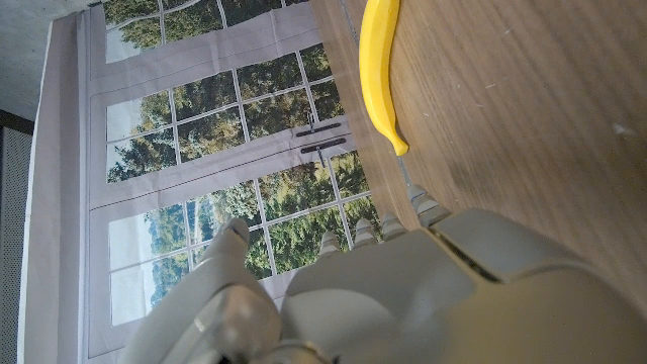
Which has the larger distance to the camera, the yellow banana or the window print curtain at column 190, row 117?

window print curtain

